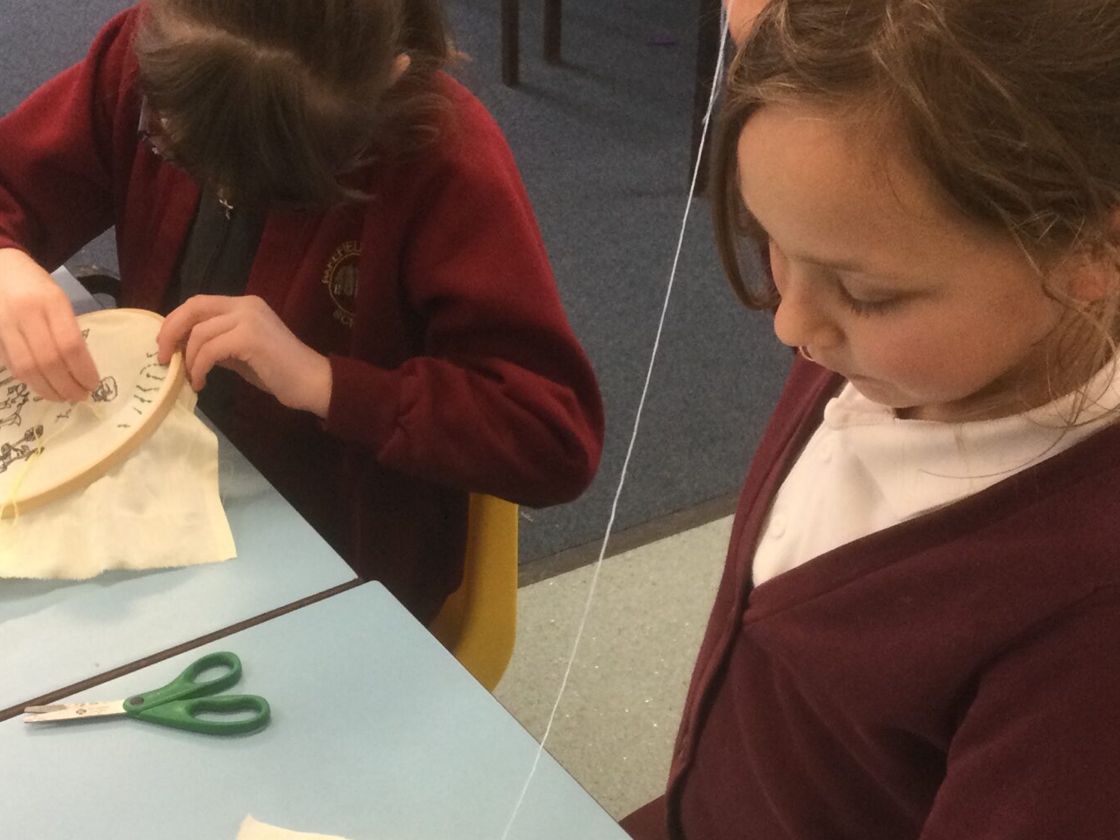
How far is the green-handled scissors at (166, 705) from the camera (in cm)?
84.3
